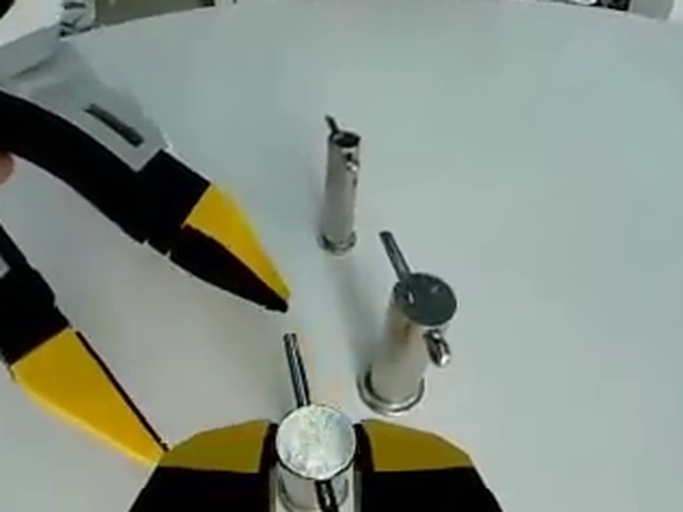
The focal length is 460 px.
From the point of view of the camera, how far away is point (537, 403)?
0.18 m

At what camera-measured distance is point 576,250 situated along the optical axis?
0.767ft

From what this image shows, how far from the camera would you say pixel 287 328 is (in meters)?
0.20

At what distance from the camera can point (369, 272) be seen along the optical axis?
0.713 feet

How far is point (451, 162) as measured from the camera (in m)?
0.28

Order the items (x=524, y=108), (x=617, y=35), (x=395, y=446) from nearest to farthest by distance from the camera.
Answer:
(x=395, y=446) → (x=524, y=108) → (x=617, y=35)

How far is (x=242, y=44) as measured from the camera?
376 mm

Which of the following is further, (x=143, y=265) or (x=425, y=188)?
(x=425, y=188)

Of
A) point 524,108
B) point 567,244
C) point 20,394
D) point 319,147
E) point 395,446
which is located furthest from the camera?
point 524,108

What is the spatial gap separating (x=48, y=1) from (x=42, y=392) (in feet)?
0.37

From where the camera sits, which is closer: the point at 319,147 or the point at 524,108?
the point at 319,147

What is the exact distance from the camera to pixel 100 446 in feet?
0.49

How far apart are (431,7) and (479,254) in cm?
37.4

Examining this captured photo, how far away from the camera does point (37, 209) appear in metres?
0.23

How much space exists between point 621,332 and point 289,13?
42.0 centimetres

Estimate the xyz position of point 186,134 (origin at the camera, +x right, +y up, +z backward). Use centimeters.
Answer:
(-10.2, 8.0, -28.2)

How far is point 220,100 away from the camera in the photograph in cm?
31.0

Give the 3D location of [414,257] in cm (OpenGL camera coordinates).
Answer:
(3.7, -0.1, -22.5)

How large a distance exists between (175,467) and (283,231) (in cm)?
15.8

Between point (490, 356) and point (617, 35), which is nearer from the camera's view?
point (490, 356)

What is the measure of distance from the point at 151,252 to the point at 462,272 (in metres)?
0.15

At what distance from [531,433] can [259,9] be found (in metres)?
0.46

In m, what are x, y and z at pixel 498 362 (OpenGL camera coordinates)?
(0.070, -0.047, -0.189)
